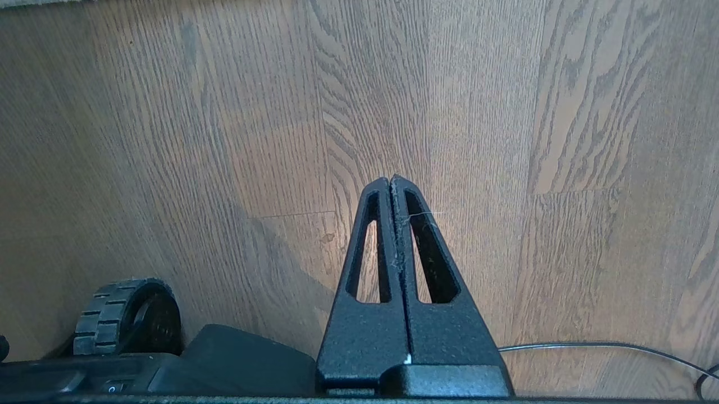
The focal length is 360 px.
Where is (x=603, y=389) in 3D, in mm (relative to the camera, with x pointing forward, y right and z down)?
(599, 407, 308)

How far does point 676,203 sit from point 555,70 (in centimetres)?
25.5

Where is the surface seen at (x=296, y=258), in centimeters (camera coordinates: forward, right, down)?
(50.5, -8.9, 7.6)

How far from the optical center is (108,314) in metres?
0.422

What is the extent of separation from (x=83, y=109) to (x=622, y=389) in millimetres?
891

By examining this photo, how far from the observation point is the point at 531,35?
0.386 metres

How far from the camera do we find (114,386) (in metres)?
0.334

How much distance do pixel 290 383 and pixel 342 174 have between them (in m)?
0.285

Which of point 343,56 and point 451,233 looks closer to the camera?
point 343,56

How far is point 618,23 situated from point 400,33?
0.233 metres

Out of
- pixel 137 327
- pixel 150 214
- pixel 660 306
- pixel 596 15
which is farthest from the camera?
pixel 660 306

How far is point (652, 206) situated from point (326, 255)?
1.438ft

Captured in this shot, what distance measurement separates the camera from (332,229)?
1.593ft

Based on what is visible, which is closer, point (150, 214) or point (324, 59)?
point (324, 59)

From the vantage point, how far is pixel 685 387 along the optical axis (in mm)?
601

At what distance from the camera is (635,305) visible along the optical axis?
1.749ft

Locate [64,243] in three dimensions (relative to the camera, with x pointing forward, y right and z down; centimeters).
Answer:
(50.2, -41.2, 5.4)

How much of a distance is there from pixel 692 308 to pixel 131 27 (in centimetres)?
83.9

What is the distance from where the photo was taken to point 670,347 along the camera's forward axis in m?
0.569

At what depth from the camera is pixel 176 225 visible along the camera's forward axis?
0.488 meters

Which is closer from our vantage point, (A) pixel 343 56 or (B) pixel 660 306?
(A) pixel 343 56

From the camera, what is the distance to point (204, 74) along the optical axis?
1.341 ft

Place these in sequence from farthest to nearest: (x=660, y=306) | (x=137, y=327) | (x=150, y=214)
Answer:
(x=660, y=306)
(x=150, y=214)
(x=137, y=327)
